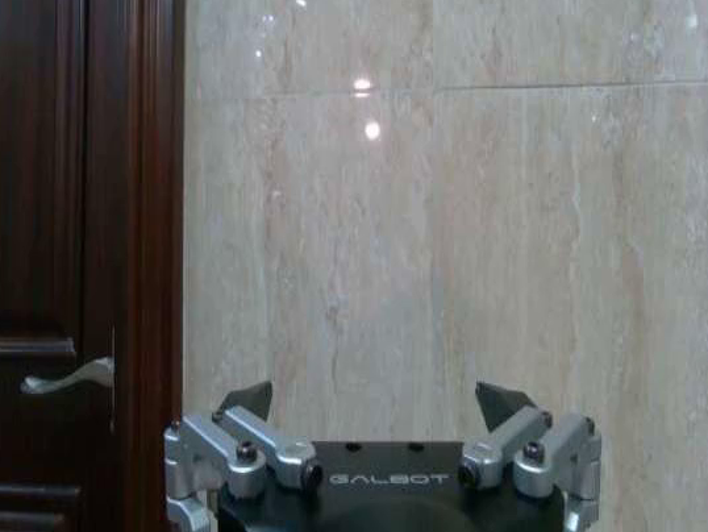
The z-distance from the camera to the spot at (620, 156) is 15.5 inches.
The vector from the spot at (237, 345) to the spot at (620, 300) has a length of 14.5 inches.
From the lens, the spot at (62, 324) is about 21.6 inches away.
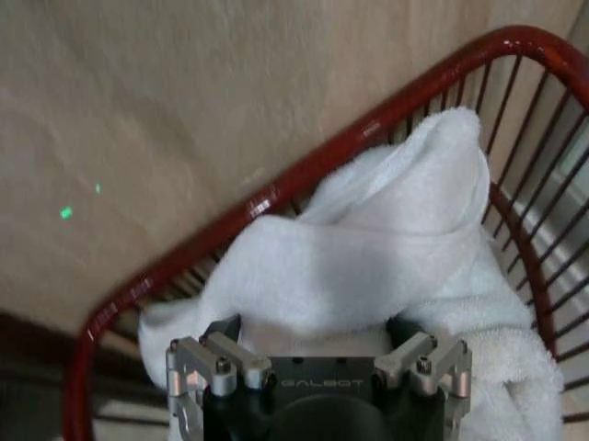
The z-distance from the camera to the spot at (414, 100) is 8.8 inches.
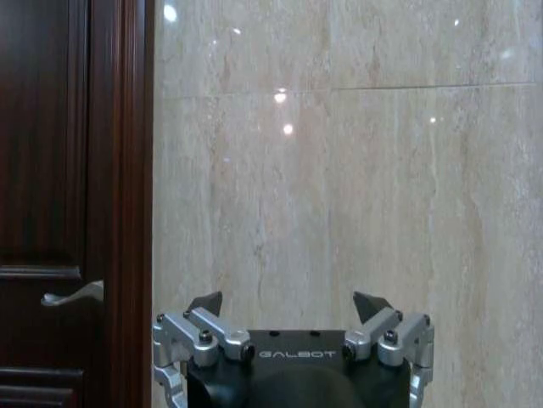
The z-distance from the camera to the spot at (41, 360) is 20.2 inches.
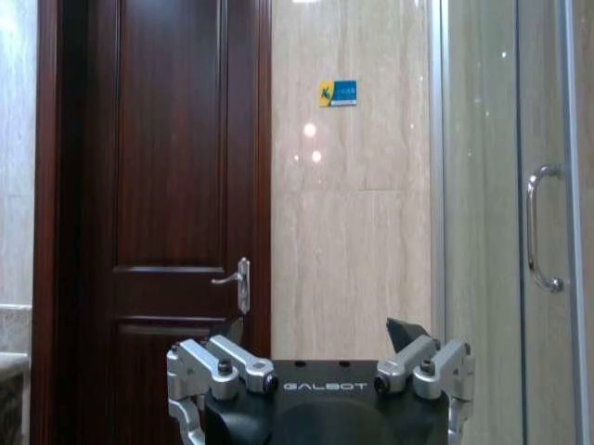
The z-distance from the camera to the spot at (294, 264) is 38.9 inches.
